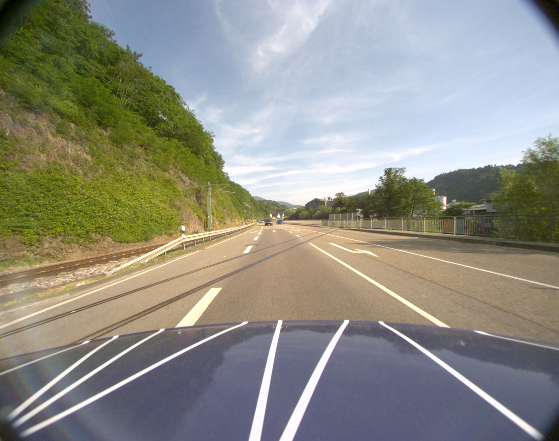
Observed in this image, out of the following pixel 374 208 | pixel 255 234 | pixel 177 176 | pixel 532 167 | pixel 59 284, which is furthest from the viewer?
pixel 374 208

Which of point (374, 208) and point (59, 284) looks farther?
point (374, 208)

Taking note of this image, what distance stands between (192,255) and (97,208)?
9.42 meters

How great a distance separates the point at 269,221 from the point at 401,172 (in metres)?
50.6

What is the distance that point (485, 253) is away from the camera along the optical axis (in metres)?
7.49

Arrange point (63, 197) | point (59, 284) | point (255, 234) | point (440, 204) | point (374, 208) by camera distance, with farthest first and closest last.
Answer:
1. point (374, 208)
2. point (440, 204)
3. point (255, 234)
4. point (63, 197)
5. point (59, 284)

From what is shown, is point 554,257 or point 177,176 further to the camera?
point 177,176

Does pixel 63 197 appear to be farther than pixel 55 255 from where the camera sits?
Yes

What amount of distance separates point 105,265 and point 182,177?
24.4m

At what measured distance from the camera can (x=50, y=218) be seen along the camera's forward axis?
11.1m

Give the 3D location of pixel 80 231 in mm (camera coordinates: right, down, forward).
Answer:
(-12141, 556, 11898)

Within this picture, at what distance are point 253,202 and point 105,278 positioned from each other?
63.8 metres

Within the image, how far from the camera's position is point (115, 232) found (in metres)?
13.9

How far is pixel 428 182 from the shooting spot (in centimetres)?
5601

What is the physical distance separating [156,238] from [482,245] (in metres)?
22.4

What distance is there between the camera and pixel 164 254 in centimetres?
895

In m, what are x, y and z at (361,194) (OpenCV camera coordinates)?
(29.70, -10.26, 71.96)

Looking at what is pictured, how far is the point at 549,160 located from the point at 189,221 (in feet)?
94.8

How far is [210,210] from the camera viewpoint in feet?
101

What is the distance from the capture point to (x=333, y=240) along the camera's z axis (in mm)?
13401

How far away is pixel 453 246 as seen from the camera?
9253mm

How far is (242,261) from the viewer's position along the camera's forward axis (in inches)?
322

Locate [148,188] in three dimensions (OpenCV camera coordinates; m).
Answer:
(-14.60, -3.73, 21.67)
